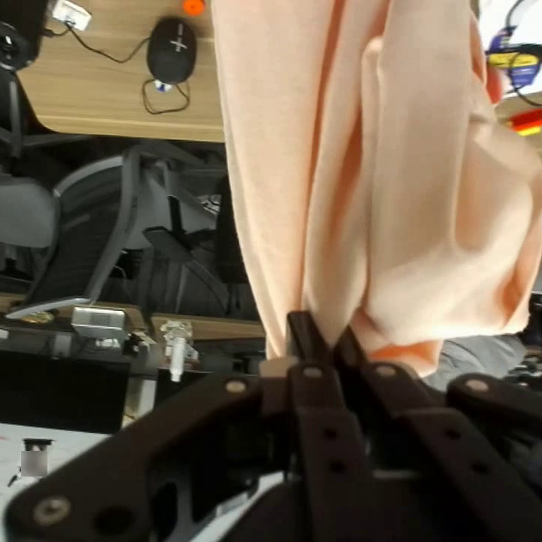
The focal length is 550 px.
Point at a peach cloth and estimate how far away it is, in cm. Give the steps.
Location: (391, 187)
Endpoints: (233, 197), (540, 162)
Apparent size = sqrt((540 - 233)^2 + (197 - 162)^2) = 309 px
Real size: about 9.3 cm
Depth = focal length * real size / apparent size = 550 * 9.3 / 309 = 16.6 cm
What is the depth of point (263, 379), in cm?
13.1
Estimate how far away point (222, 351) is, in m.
3.129
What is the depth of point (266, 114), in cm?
16.9
